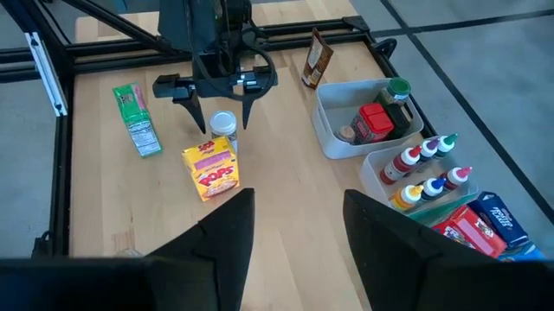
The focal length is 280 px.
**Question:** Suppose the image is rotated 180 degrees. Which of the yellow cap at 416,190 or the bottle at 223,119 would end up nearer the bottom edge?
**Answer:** The bottle.

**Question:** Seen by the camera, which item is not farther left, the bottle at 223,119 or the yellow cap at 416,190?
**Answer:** The yellow cap.

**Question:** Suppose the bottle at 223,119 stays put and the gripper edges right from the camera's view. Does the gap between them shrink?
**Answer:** No.

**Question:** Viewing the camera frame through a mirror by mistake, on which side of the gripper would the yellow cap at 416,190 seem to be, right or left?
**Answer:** Left.

